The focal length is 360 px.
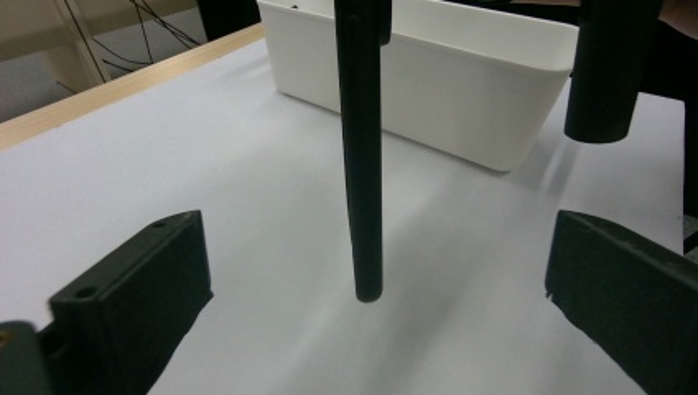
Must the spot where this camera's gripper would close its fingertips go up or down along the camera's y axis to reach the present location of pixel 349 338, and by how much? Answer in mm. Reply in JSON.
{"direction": "down", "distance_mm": 71}

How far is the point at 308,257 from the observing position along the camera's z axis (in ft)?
0.78

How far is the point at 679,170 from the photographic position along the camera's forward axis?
31.5cm

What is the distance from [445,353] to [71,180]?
1.012 feet

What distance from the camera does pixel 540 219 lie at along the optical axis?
0.27m

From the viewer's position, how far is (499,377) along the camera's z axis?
7.32 inches

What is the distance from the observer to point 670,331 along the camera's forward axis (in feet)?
0.21

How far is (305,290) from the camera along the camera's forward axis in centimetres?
22.1

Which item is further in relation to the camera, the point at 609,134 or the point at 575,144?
the point at 575,144

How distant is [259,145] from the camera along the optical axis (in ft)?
1.07

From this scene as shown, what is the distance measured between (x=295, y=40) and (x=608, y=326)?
32.2 centimetres

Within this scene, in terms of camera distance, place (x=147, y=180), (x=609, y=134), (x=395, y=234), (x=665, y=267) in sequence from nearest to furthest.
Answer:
1. (x=665, y=267)
2. (x=609, y=134)
3. (x=395, y=234)
4. (x=147, y=180)

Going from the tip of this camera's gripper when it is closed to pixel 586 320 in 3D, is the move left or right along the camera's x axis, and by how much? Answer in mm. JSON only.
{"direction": "right", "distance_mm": 45}

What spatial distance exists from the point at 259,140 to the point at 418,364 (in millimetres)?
235

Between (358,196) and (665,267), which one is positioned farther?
(358,196)

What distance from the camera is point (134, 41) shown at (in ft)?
5.28

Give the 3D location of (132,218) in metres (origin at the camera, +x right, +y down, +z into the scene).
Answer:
(-0.158, 0.015, 0.259)

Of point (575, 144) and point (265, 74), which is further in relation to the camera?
point (265, 74)

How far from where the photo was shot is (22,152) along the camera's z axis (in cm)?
31.0

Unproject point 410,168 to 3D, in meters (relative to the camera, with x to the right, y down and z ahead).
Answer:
(0.053, -0.025, 0.308)

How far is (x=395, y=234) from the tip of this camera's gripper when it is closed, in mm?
144

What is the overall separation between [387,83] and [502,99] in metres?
0.09

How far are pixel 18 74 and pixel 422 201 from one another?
7.816ft

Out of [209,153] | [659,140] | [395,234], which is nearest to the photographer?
[395,234]

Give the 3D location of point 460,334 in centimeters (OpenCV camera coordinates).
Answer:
(6.3, 7.8, 20.3)

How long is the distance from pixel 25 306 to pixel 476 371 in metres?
0.26

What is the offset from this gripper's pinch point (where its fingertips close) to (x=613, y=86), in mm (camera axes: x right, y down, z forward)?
(93, -51, 25)
